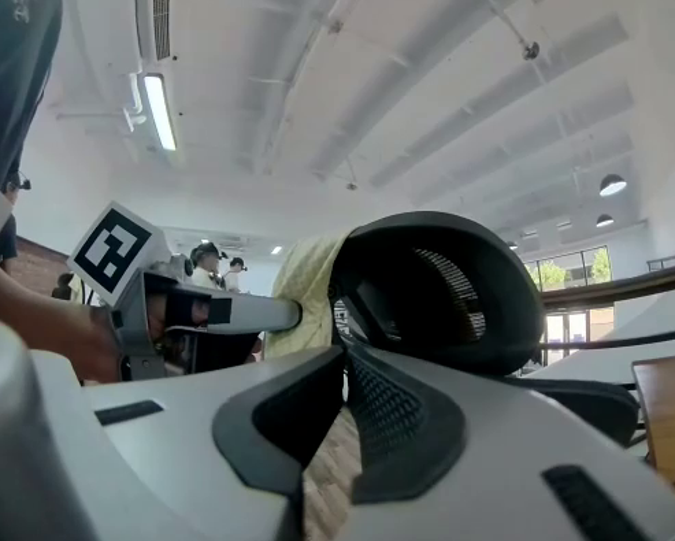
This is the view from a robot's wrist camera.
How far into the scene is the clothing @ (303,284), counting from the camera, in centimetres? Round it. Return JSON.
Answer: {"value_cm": 17}
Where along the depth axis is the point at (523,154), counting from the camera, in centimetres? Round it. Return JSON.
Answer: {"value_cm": 259}
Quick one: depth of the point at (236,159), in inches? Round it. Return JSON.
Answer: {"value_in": 126}
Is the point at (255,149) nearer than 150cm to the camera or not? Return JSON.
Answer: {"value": false}
